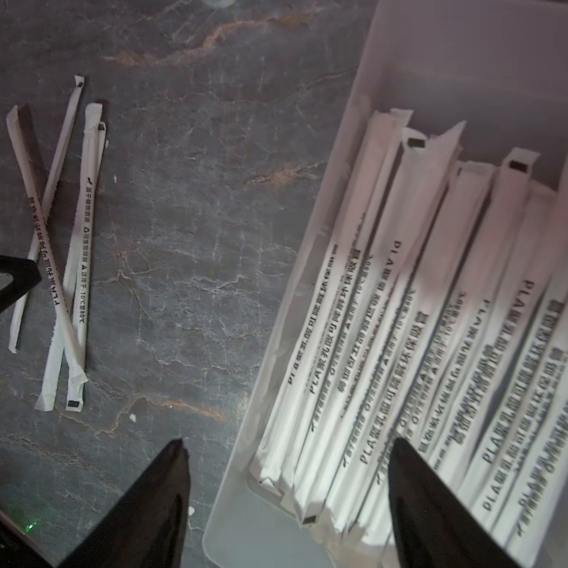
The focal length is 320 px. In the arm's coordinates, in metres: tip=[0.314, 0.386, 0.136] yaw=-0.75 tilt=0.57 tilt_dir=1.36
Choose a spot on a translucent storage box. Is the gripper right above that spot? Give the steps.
Translucent storage box: pixel (522, 84)
Where the gripper would land: (341, 368)
Gap right in the image ≈ 0.100 m
Gap up in the image ≈ 0.156 m
Image right, in the arm's axes = (cos(yaw), sin(yaw)) = (cos(-0.75), sin(-0.75)) = (0.732, -0.682)
Image up, in the arm's axes = (-sin(yaw), cos(yaw)) = (0.682, 0.732)
Move = gap right × image right + gap up × image up = 0.100 × (0.732, -0.682) + 0.156 × (0.682, 0.732) = (0.180, 0.046) m
Target = tip + move = (0.314, 0.386) + (0.180, 0.046) = (0.494, 0.432) m
Distance to move = √(0.180² + 0.046²) = 0.186 m
Lined up (within 0.02 m)? 0.186 ≥ 0.02, so no
